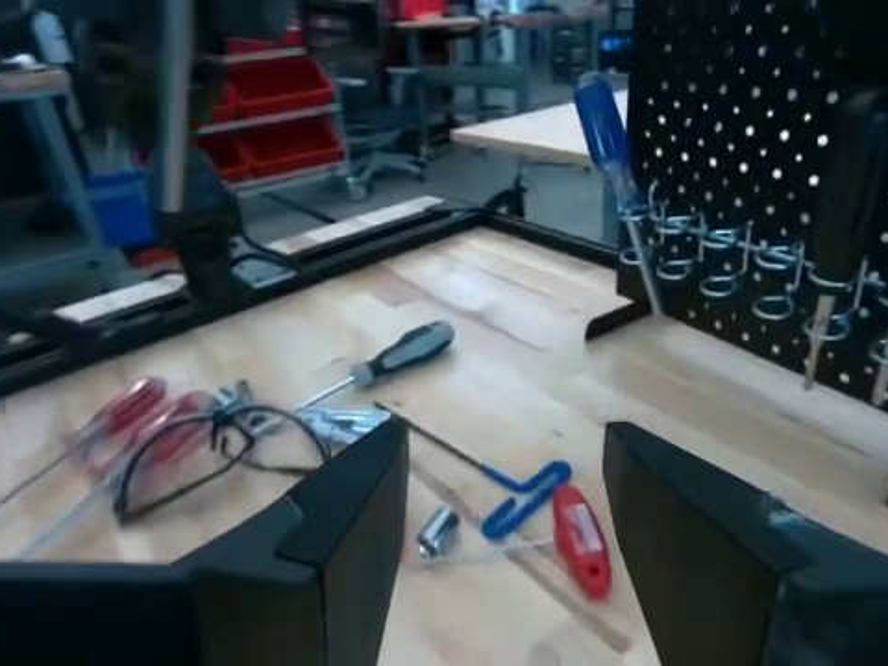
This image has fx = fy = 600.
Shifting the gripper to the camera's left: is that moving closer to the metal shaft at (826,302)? no
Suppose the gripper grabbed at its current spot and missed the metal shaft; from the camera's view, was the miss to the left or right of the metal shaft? left
